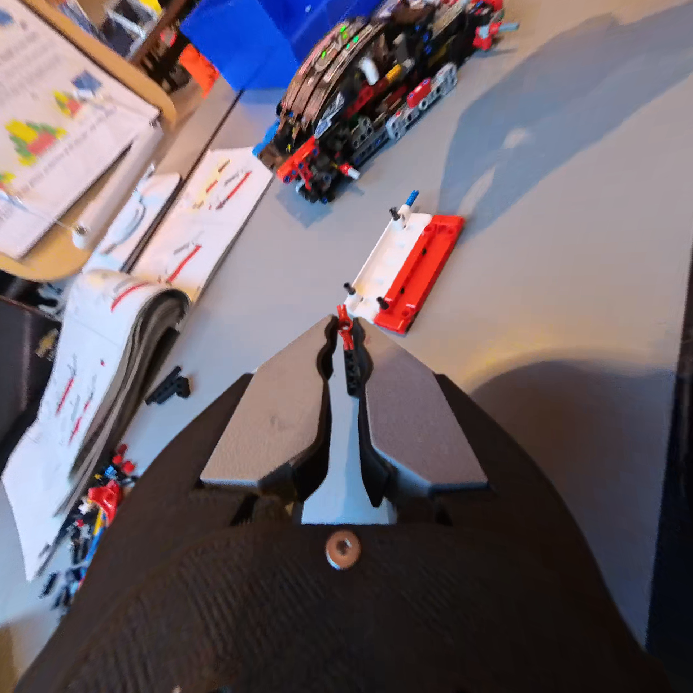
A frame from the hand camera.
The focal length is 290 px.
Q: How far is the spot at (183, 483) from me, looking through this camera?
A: 6 cm.
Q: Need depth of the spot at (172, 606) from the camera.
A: 4 cm.
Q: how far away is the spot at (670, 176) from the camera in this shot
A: 15 cm.
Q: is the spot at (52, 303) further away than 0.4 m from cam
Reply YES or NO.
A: YES.
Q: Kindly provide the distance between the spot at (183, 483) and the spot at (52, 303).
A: 99 cm.
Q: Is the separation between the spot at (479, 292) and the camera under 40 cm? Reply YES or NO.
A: YES.
